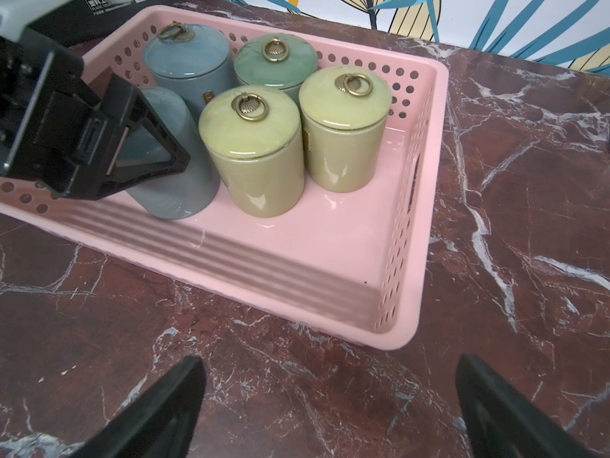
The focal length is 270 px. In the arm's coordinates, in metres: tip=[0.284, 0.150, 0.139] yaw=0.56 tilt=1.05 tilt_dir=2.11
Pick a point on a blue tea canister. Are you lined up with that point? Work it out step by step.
Blue tea canister: pixel (177, 183)
Spot straight below the gripper: (324, 389)
Gap right in the picture ≈ -0.132 m
Gap up in the picture ≈ 0.141 m
Picture right, in the arm's axes = (cos(yaw), sin(yaw)) = (cos(0.56), sin(0.56)) = (0.847, 0.531)
Picture up, in the arm's axes = (-sin(yaw), cos(yaw)) = (-0.531, 0.847)
Move = gap right × picture right + gap up × picture up = -0.132 × (0.847, 0.531) + 0.141 × (-0.531, 0.847) = (-0.187, 0.049) m
Goal = tip + move = (0.284, 0.150) + (-0.187, 0.049) = (0.097, 0.199) m
Distance to move = √((-0.187)² + 0.049²) = 0.193 m
Lined up (within 0.02 m)? 0.193 ≥ 0.02, so no
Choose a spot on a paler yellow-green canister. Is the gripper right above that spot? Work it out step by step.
Paler yellow-green canister: pixel (344, 122)
Spot straight below the gripper: (324, 389)
Gap right in the picture ≈ 0.011 m
Gap up in the picture ≈ 0.168 m
Picture right, in the arm's axes = (cos(yaw), sin(yaw)) = (cos(0.56), sin(0.56)) = (0.847, 0.531)
Picture up, in the arm's axes = (-sin(yaw), cos(yaw)) = (-0.531, 0.847)
Move = gap right × picture right + gap up × picture up = 0.011 × (0.847, 0.531) + 0.168 × (-0.531, 0.847) = (-0.080, 0.148) m
Goal = tip + move = (0.284, 0.150) + (-0.080, 0.148) = (0.204, 0.298) m
Distance to move = √((-0.080)² + 0.148²) = 0.168 m
Lined up (within 0.02 m)? 0.168 ≥ 0.02, so no
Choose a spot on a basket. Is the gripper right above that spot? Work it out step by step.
Basket: pixel (429, 212)
Spot straight below the gripper: (324, 389)
Gap right in the picture ≈ 0.068 m
Gap up in the picture ≈ 0.093 m
Picture right, in the arm's axes = (cos(yaw), sin(yaw)) = (cos(0.56), sin(0.56)) = (0.847, 0.531)
Picture up, in the arm's axes = (-sin(yaw), cos(yaw)) = (-0.531, 0.847)
Move = gap right × picture right + gap up × picture up = 0.068 × (0.847, 0.531) + 0.093 × (-0.531, 0.847) = (0.008, 0.115) m
Goal = tip + move = (0.284, 0.150) + (0.008, 0.115) = (0.292, 0.265) m
Distance to move = √(0.008² + 0.115²) = 0.115 m
Lined up (within 0.02 m)? 0.115 ≥ 0.02, so no
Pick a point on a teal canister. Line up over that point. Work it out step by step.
Teal canister: pixel (274, 62)
Spot straight below the gripper: (324, 389)
Gap right in the picture ≈ -0.051 m
Gap up in the picture ≈ 0.231 m
Picture right, in the arm's axes = (cos(yaw), sin(yaw)) = (cos(0.56), sin(0.56)) = (0.847, 0.531)
Picture up, in the arm's axes = (-sin(yaw), cos(yaw)) = (-0.531, 0.847)
Move = gap right × picture right + gap up × picture up = -0.051 × (0.847, 0.531) + 0.231 × (-0.531, 0.847) = (-0.166, 0.169) m
Goal = tip + move = (0.284, 0.150) + (-0.166, 0.169) = (0.118, 0.319) m
Distance to move = √((-0.166)² + 0.169²) = 0.237 m
Lined up to begin with (within 0.02 m)? 0.237 ≥ 0.02, so no
